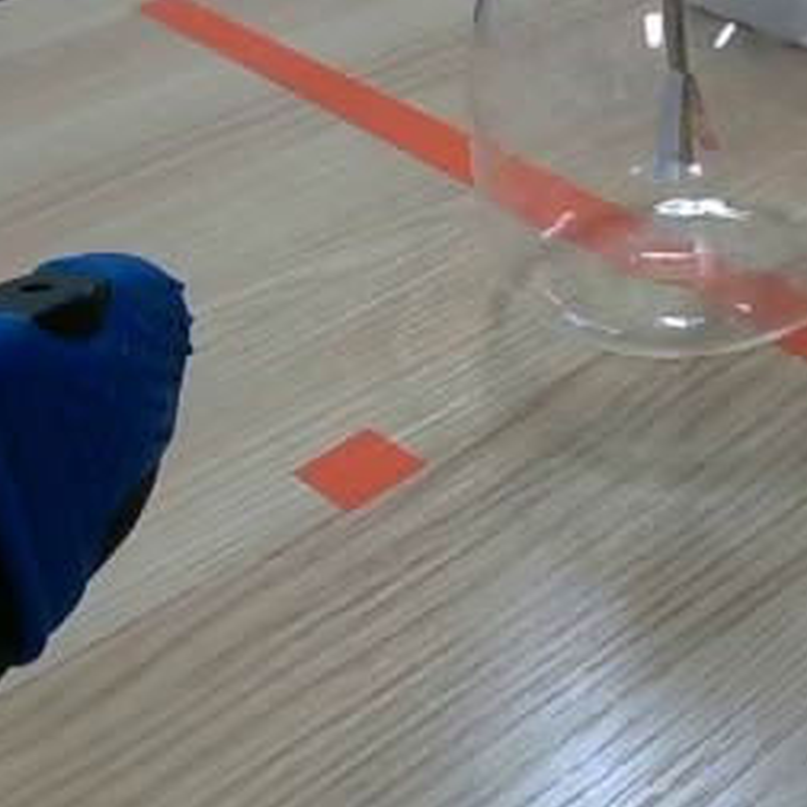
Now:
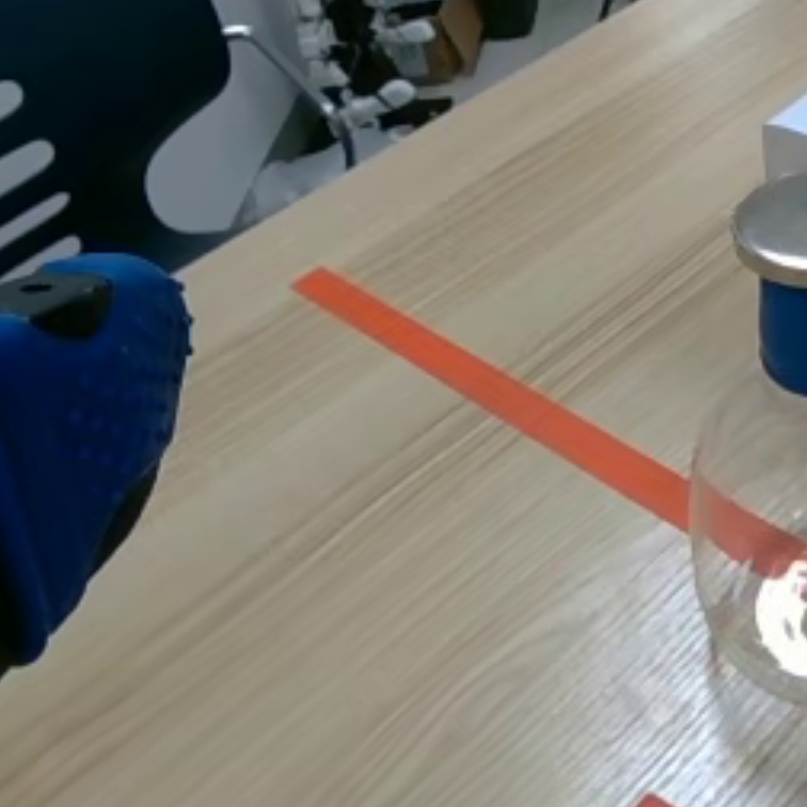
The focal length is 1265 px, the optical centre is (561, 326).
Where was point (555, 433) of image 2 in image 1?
[380, 121]
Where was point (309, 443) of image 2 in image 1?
[94, 121]
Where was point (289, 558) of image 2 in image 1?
[24, 211]
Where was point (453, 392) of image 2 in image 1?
[276, 86]
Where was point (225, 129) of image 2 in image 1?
hidden
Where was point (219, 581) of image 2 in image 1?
out of view
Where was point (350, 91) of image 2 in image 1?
hidden
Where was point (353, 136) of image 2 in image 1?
hidden
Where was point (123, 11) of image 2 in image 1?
out of view
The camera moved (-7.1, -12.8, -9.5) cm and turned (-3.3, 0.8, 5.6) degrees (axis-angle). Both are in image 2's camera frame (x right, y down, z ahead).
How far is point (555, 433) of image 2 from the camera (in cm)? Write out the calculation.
Match in image 1: (380, 121)
Lens distortion: small
Without the rotation = (380, 121) rotated by (3.3, -0.8, -5.6) degrees = (337, 65)
Disparity in y = 65 − 433 = -368 px
Pixels from centre = 65 − 326 = -261 px
Depth = (focal length × move down − pixels from centre × move ahead) / disparity = (1265 × (-12.8) − (-261) × (-9.5)) / (-368) = (-16192 − 2479.5) / (-368) = -18671.5 / (-368) = 50.7 cm
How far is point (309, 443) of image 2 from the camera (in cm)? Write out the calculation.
Match in image 1: (94, 121)
Lens distortion: small
Without the rotation = (94, 121) rotated by (3.3, -0.8, -5.6) degrees = (47, 93)
Disparity in y = 93 − 443 = -350 px
Pixels from centre = 93 − 326 = -233 px
Depth = (focal length × move down − pixels from centre × move ahead) / disparity = (1265 × (-12.8) − (-233) × (-9.5)) / (-350) = (-16192 − 2213.5) / (-350) = -18405.5 / (-350) = 52.6 cm
